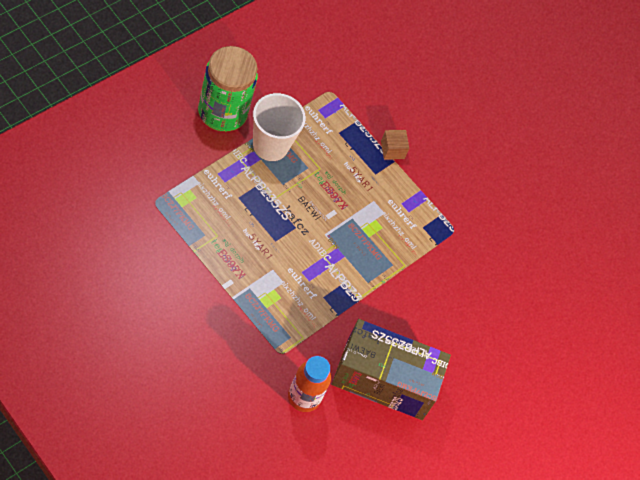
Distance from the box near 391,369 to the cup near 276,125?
40 cm
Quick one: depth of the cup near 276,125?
208 cm
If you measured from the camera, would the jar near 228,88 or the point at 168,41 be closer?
the jar near 228,88
